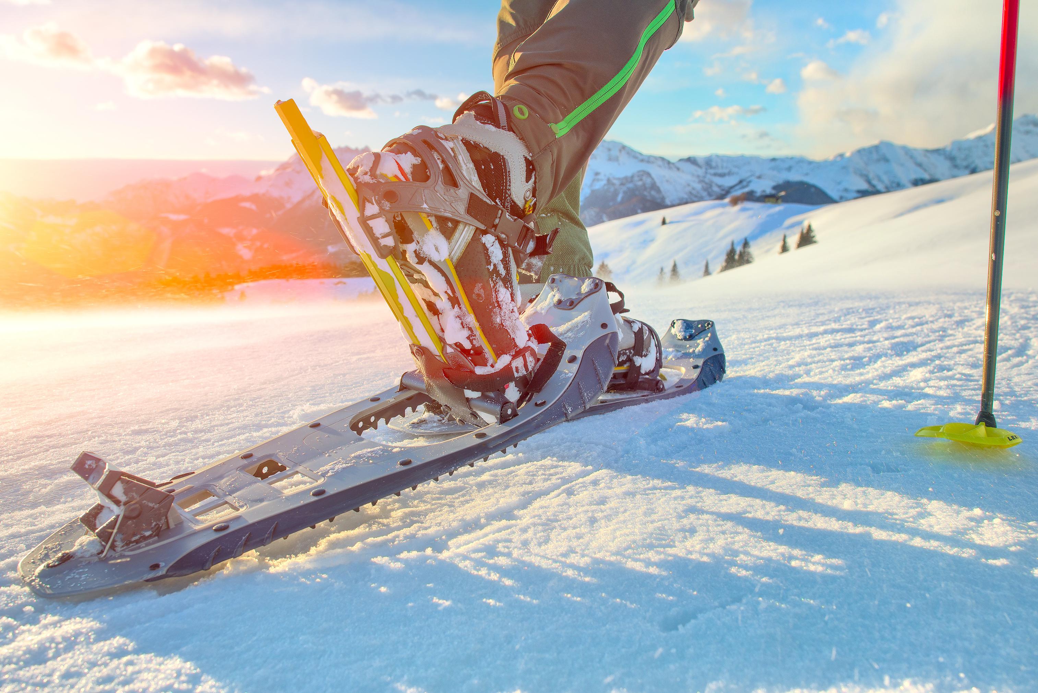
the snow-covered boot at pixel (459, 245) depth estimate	59 cm.
